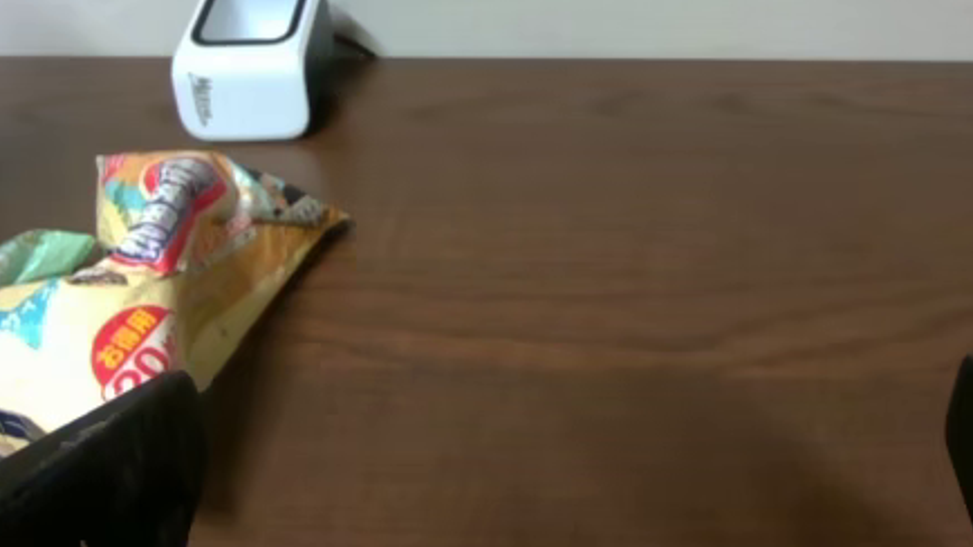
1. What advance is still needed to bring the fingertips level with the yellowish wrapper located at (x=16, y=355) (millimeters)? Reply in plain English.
Something like 109 millimetres.
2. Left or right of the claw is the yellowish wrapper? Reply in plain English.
Easy: left.
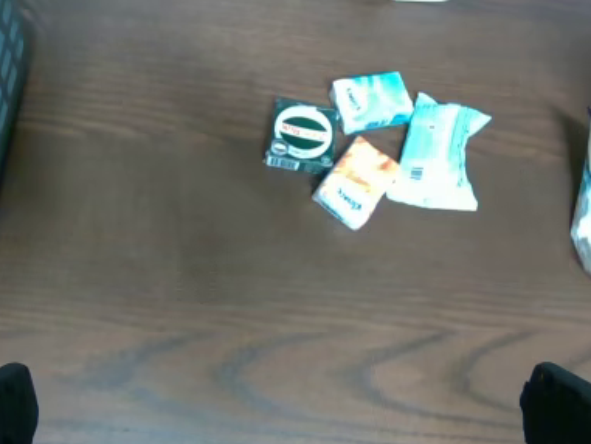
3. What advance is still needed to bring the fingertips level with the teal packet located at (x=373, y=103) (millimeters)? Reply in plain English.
Something like 422 millimetres.
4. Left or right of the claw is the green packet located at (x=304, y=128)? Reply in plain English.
Easy: right.
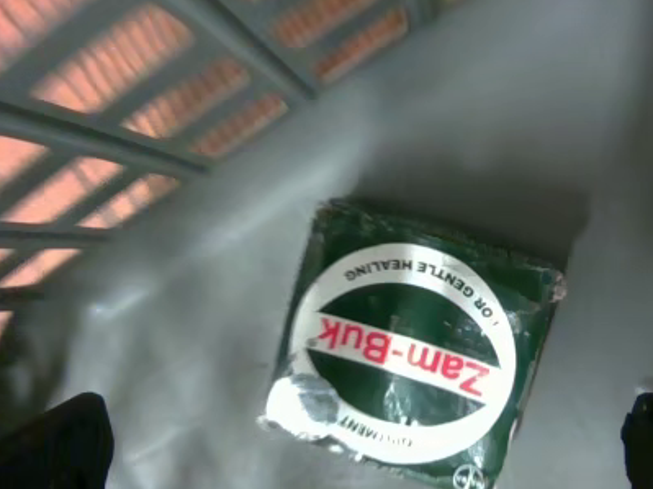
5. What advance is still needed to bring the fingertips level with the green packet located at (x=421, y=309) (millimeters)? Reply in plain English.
Something like 42 millimetres.
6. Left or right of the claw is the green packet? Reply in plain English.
Easy: right.
